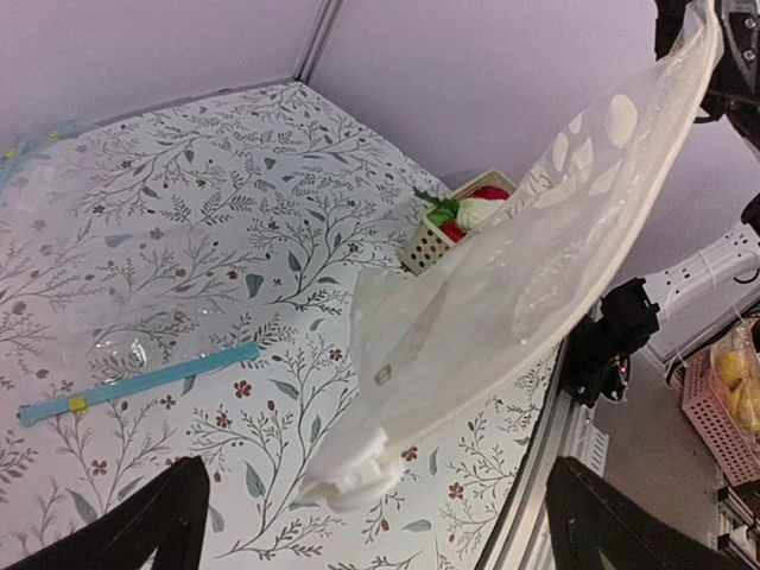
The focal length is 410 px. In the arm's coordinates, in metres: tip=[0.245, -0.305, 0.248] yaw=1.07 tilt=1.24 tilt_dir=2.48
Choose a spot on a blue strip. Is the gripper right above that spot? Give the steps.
Blue strip: pixel (127, 388)
Where the gripper would land: (244, 545)
Error right in the image ≈ -0.121 m
Error up in the image ≈ 0.105 m
Image right, in the arm's axes = (cos(yaw), sin(yaw)) = (cos(1.07), sin(1.07)) = (0.480, 0.877)
Image up, in the arm's axes = (-sin(yaw), cos(yaw)) = (-0.877, 0.480)
Move = error right × image right + error up × image up = -0.121 × (0.480, 0.877) + 0.105 × (-0.877, 0.480) = (-0.150, -0.056) m
New position = tip + move = (0.245, -0.305) + (-0.150, -0.056) = (0.095, -0.361) m
Length of the move = √((-0.150)² + (-0.056)²) = 0.160 m
Lined up (within 0.02 m)? 0.160 ≥ 0.02, so no
